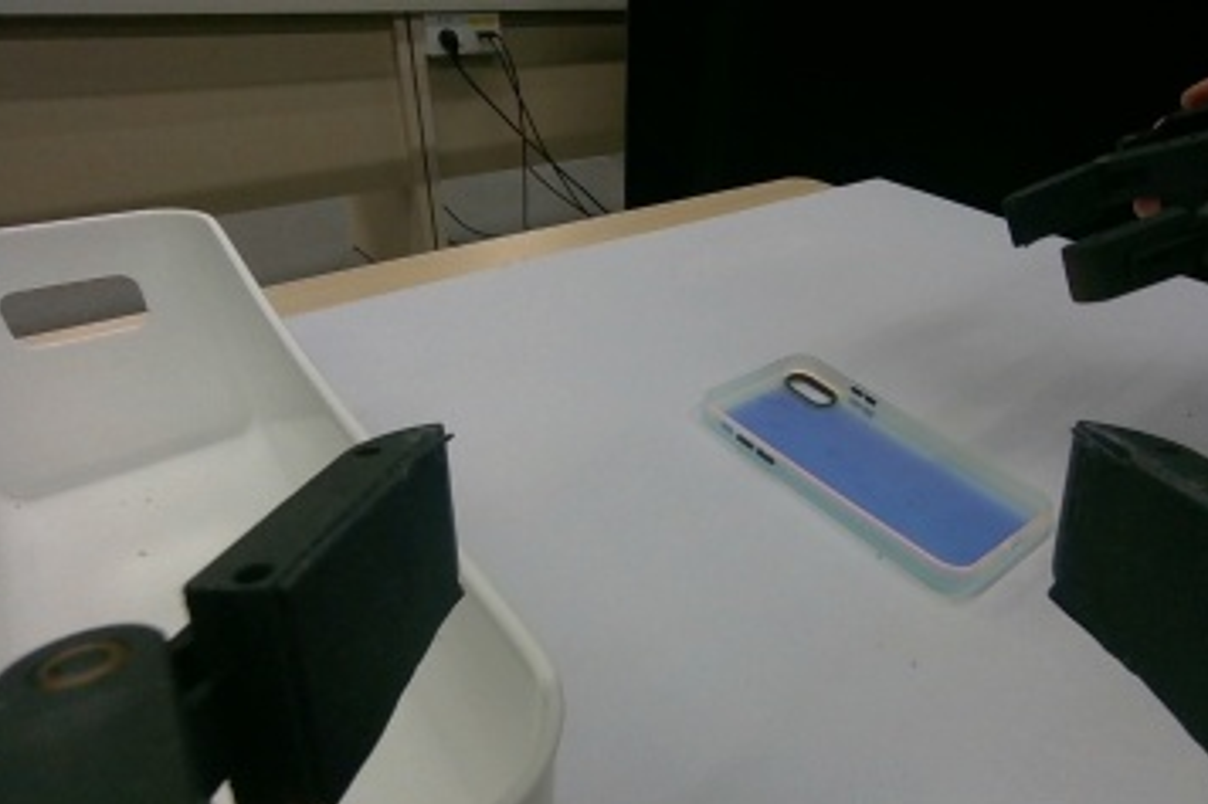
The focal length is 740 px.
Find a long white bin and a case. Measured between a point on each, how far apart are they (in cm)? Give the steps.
Long white bin: at (134, 422), depth ≈ 28.7 cm
Case: at (870, 473), depth ≈ 32.2 cm
Offset across the image ≈ 29.8 cm
Depth offset = 32.2 - 28.7 = 3.5 cm
Straight-line distance = √(offset across the image² + depth offset²) = √(29.8² + 3.5²) = 30.0 cm
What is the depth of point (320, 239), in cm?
218.1
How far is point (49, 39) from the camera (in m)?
1.195
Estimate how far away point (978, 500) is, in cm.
31.3
